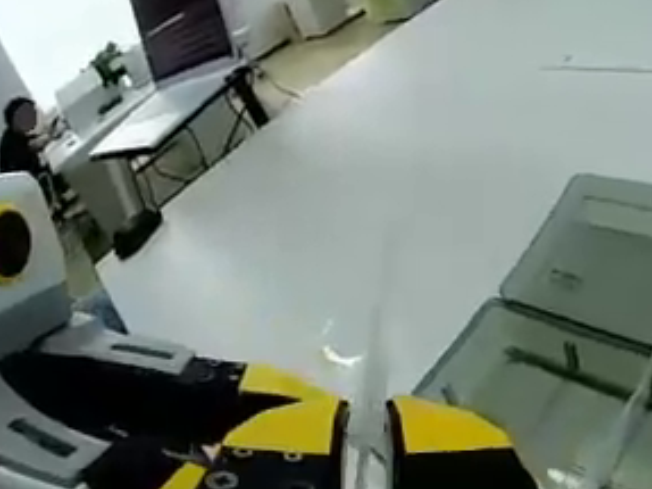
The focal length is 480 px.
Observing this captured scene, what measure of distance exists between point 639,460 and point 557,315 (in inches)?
3.86

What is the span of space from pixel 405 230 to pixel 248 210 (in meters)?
0.255

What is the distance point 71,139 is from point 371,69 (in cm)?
206.9

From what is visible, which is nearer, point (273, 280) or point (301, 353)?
point (301, 353)

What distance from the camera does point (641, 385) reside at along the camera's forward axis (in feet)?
0.603

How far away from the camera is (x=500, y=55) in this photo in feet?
2.084

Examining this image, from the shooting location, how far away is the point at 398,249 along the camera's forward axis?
1.394ft

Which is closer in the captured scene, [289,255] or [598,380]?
[598,380]

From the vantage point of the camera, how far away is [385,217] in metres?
0.472

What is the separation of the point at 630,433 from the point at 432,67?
0.646 metres

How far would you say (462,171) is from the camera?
0.469 m

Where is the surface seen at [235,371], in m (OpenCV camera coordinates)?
(-0.033, 0.047, 0.169)

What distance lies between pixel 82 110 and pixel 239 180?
2.122 meters

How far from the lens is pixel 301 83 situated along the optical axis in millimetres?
3604

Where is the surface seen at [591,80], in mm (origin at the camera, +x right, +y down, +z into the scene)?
(312, -185, 475)

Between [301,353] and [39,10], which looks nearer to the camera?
[301,353]

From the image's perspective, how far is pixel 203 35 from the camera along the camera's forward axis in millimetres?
852

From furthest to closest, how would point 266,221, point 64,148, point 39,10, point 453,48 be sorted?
point 39,10
point 64,148
point 453,48
point 266,221

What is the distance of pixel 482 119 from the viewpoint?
1.724ft

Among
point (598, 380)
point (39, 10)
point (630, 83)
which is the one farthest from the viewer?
point (39, 10)

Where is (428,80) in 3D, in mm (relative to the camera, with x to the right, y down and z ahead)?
(155, -246, 682)

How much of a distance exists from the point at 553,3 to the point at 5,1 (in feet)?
14.567

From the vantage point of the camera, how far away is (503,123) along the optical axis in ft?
1.633
